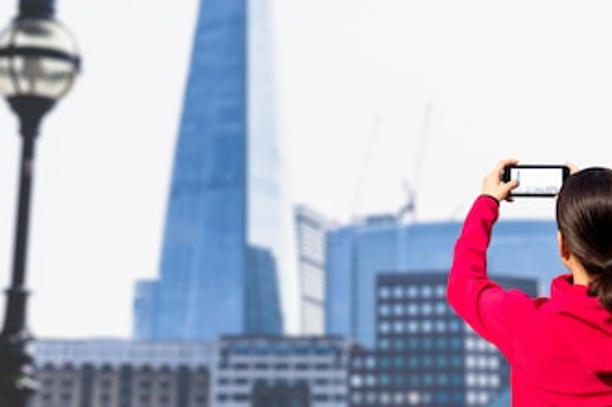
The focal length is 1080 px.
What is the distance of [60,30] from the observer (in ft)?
37.9

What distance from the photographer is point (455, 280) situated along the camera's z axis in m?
2.93

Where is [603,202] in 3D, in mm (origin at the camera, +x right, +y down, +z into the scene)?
(714, -1, 2559)

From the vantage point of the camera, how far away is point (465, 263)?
9.55 ft

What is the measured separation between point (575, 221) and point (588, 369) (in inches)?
14.4

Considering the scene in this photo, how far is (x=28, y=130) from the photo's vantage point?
11474 mm

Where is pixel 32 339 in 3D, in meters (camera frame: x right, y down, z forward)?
(-2.63, 1.30, 10.79)

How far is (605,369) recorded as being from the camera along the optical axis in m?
2.61

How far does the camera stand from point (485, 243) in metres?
2.93

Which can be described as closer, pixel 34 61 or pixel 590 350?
pixel 590 350

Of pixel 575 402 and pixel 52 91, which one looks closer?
pixel 575 402

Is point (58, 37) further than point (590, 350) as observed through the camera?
Yes

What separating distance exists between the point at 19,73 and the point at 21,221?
5.06 feet

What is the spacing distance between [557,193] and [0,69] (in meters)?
9.36

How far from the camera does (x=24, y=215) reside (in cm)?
1109

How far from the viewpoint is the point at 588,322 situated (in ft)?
8.57

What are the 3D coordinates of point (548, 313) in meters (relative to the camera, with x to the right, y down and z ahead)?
(0.59, 0.27, 2.63)

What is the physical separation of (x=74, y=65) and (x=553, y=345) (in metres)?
9.62

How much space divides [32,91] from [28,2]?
40.2 inches

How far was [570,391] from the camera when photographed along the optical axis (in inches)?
105

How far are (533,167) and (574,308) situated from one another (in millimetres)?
515
